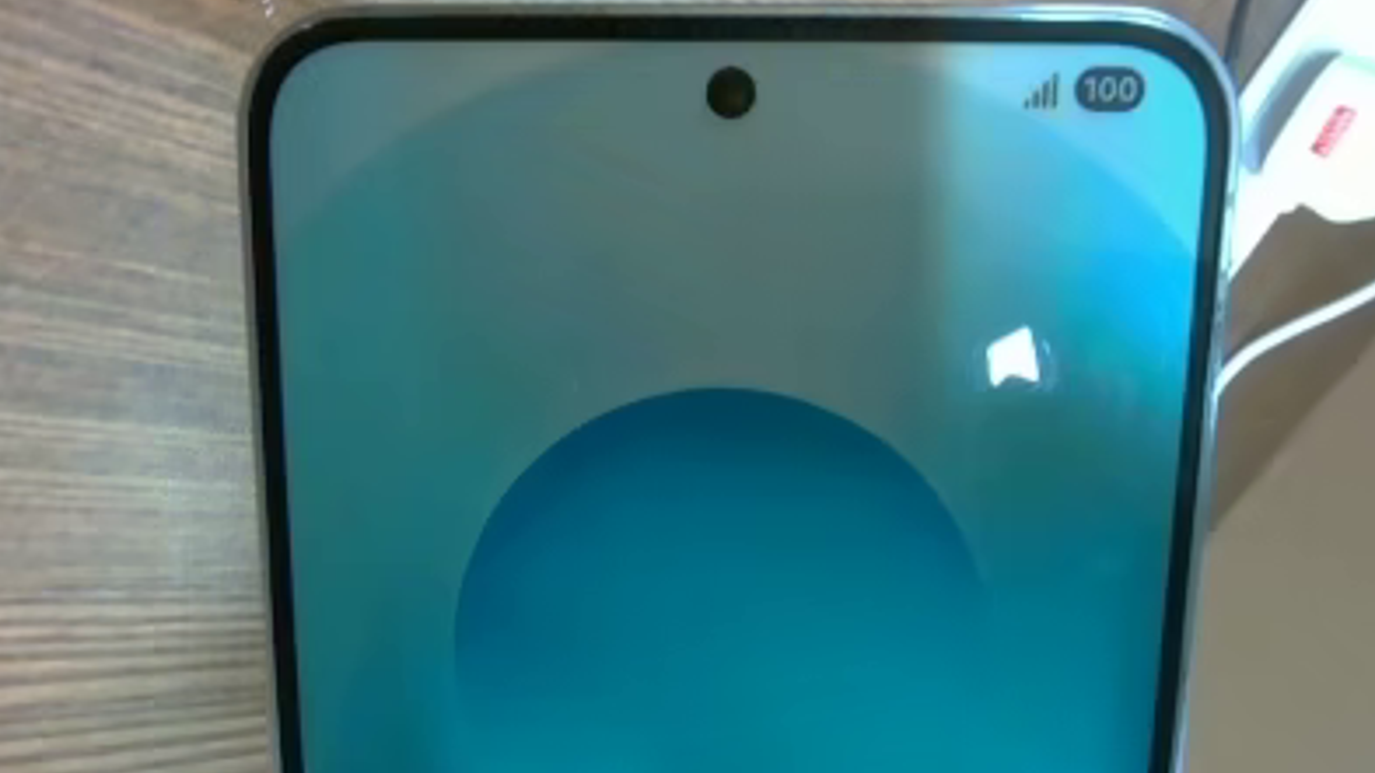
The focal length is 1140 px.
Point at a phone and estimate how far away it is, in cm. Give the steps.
Pixel: (732, 285)
Opposite edges: (271, 592), (1187, 592)
Size in the image = 1187 - 271 = 916 px
True size ~ 6.6 cm
Depth = focal length * true size / size in the image = 1140 * 6.6 / 916 = 8.2 cm
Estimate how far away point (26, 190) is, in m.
0.180
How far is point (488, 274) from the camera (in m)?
0.077
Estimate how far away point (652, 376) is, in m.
0.079
